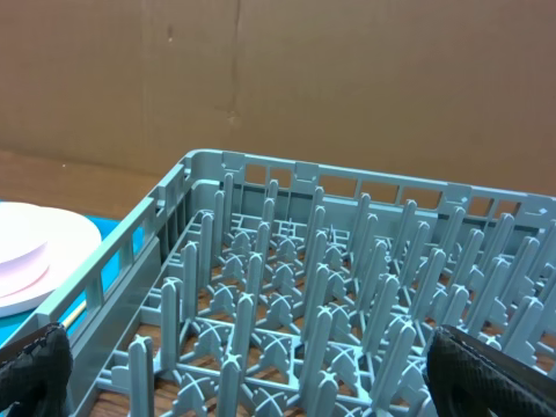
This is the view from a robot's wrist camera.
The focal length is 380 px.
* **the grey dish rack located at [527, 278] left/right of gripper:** right
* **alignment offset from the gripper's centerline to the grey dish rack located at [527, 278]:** right 0.298 meters, then down 0.165 meters
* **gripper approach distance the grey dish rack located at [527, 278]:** 0.262 meters
